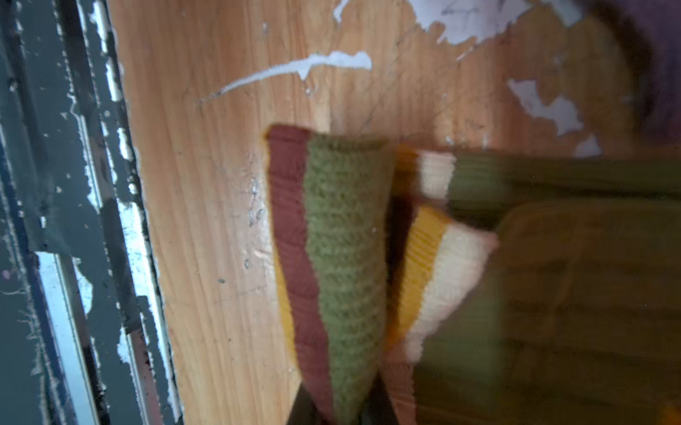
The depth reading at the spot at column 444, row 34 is 8.0 centimeters.
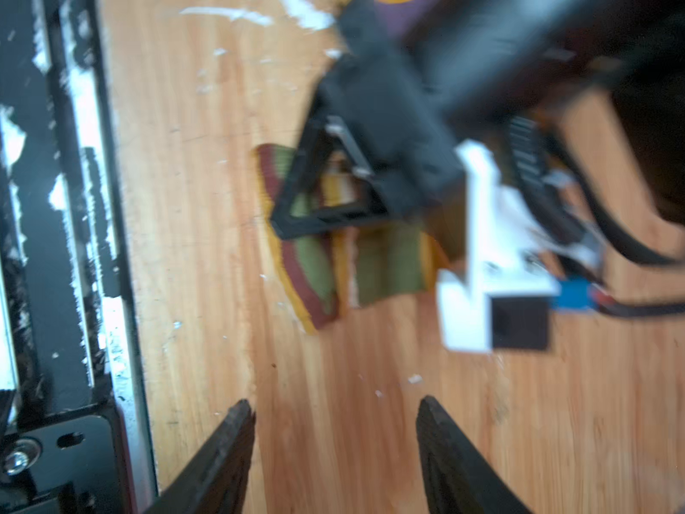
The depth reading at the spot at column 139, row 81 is 14.9 centimeters.
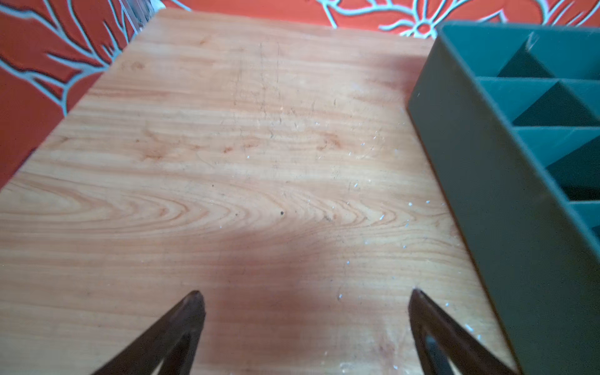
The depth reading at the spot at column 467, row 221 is 17.8 centimeters.
